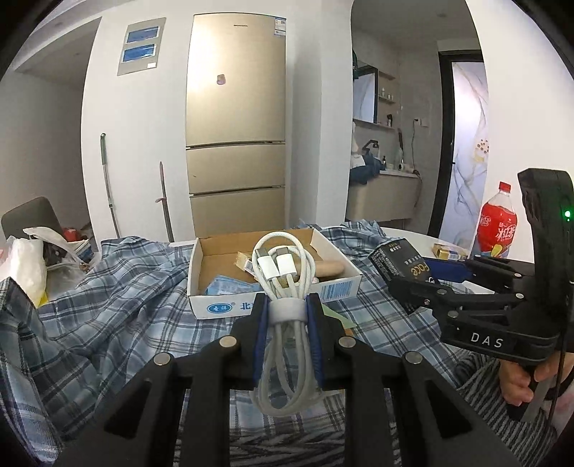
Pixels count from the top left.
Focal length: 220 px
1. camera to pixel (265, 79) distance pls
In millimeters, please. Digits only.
916
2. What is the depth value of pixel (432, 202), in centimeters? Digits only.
174.6
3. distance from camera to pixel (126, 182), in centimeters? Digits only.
126.0
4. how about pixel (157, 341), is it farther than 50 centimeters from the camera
no
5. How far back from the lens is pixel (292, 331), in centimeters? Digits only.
11.3
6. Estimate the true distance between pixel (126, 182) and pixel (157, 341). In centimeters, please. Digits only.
156.3
